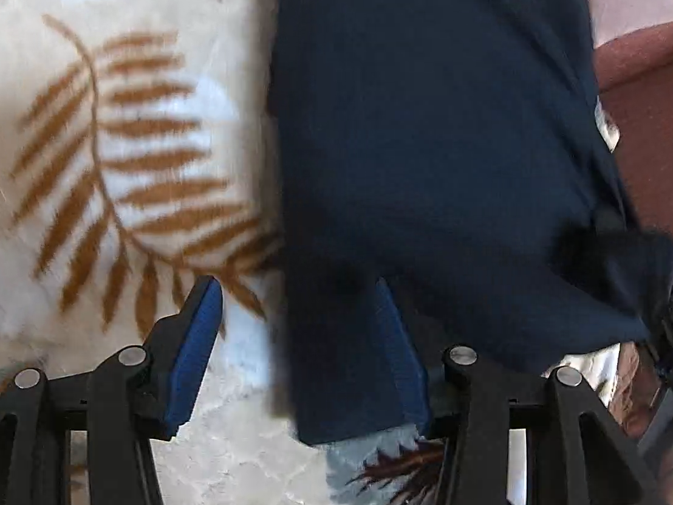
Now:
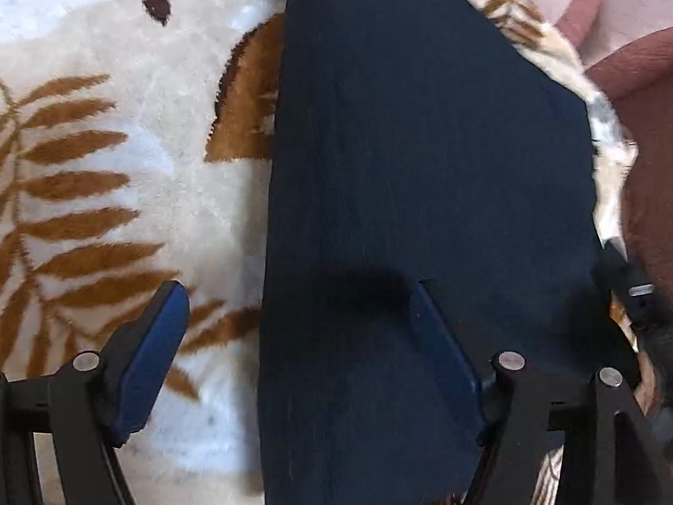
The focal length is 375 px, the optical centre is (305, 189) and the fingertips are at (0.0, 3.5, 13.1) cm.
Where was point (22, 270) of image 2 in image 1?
[101, 203]
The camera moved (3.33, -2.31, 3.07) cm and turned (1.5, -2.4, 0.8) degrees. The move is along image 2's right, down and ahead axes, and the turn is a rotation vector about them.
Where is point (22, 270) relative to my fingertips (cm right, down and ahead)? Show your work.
In image 1: (101, 203)
Lens distortion: too large to triangulate
Depth ≈ 11.9 cm
Right of the camera ≈ -11.7 cm
Down from the camera ≈ 3.3 cm
Offset = (right, down, depth) − fingertips = (-11.7, 3.3, 11.9) − (0.0, 3.5, 13.1) = (-11.7, -0.2, -1.2) cm
Would closing now pinch that exact spot? no
